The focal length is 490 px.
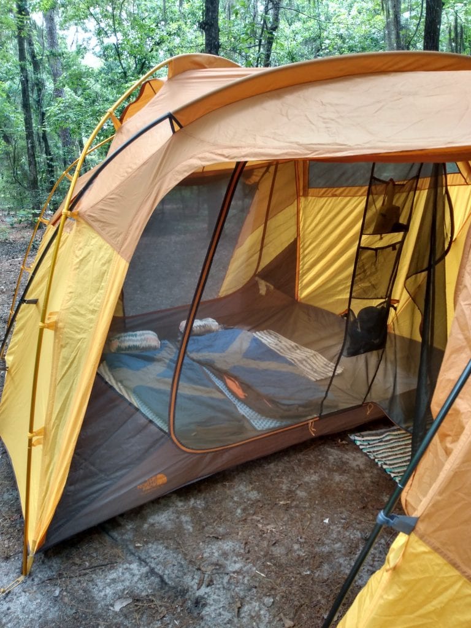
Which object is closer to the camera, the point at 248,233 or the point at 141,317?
the point at 141,317

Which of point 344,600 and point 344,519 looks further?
point 344,519

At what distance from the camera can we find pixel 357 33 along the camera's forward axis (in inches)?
385

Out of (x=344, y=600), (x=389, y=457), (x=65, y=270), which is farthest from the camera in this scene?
(x=389, y=457)

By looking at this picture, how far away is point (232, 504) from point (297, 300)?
183cm

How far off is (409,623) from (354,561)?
0.83 m

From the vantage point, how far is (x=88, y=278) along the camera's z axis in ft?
7.64

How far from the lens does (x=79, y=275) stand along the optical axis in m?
2.36

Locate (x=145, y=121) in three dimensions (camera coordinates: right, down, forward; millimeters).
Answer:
(-508, -1091, 2744)

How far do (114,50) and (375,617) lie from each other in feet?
27.4

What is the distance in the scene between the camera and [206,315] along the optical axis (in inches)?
113

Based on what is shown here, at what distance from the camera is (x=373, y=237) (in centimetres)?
275

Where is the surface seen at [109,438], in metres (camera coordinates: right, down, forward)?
(-0.65, 0.64, 2.50)

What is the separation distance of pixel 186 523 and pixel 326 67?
7.48 ft

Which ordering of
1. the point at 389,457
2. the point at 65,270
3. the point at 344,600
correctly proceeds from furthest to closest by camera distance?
1. the point at 389,457
2. the point at 65,270
3. the point at 344,600

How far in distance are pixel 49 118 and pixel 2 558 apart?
7242mm

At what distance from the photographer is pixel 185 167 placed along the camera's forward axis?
2.13 metres

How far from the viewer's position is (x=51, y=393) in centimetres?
227

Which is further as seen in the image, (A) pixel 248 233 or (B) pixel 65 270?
(A) pixel 248 233

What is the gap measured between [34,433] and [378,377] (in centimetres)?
197

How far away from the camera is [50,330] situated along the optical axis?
2393mm

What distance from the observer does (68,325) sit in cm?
230

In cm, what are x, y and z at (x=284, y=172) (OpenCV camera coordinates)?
(37, -106, 365)
